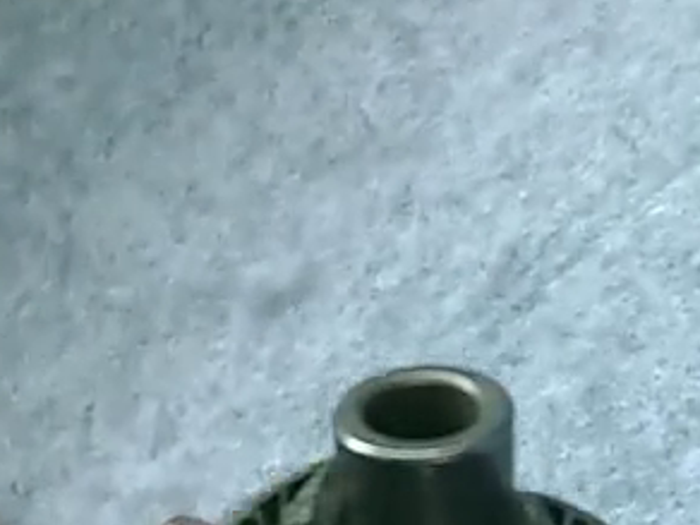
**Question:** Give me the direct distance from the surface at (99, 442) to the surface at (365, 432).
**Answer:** 157 millimetres

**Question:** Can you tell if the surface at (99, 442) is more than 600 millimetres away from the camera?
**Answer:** no

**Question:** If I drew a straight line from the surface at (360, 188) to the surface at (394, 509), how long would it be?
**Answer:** 142 millimetres

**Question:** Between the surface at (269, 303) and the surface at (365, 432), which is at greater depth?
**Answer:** the surface at (269, 303)

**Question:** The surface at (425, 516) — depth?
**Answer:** 105 millimetres

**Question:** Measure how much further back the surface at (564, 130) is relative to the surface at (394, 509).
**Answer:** 116 millimetres

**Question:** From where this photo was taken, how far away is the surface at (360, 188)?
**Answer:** 241 millimetres

